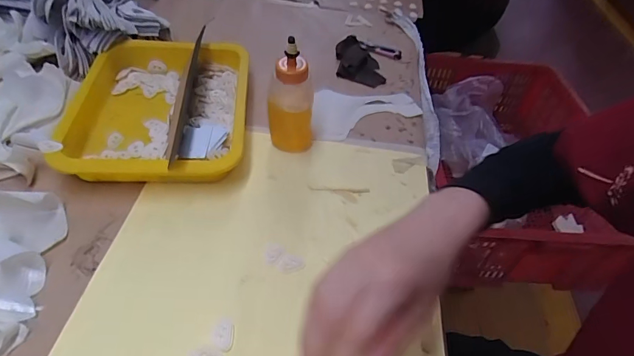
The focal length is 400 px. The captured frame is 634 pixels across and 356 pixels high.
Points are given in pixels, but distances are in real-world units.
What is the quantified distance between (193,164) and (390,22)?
1.603 feet

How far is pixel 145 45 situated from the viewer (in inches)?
22.00

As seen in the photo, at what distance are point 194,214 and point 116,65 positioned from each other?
284mm

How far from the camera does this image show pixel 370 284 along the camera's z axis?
259 millimetres

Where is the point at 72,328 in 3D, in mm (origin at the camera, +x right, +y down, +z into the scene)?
(-200, 123, 331)

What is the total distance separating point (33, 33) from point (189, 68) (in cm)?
21.5

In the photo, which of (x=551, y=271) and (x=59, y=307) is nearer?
(x=59, y=307)

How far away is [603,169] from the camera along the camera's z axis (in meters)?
0.349

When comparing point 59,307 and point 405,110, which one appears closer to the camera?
point 59,307

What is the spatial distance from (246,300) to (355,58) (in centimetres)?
42.4

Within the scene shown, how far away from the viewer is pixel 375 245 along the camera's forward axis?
0.961 ft

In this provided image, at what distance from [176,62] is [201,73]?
41mm

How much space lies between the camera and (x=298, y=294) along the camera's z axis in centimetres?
36.5

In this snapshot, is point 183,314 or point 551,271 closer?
point 183,314

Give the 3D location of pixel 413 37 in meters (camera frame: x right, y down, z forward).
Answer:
(0.172, -0.252, 0.724)

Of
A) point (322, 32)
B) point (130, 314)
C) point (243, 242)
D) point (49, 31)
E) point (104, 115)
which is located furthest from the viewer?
point (322, 32)

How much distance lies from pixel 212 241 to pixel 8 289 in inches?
6.54

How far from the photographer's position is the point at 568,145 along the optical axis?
387 millimetres

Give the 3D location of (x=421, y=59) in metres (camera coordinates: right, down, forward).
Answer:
(0.191, -0.217, 0.738)

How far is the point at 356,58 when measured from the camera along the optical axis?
0.640 meters

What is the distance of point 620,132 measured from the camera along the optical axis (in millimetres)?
368

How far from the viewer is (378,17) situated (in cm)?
75.7

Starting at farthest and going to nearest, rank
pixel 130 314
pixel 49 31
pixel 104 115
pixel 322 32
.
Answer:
1. pixel 322 32
2. pixel 49 31
3. pixel 104 115
4. pixel 130 314
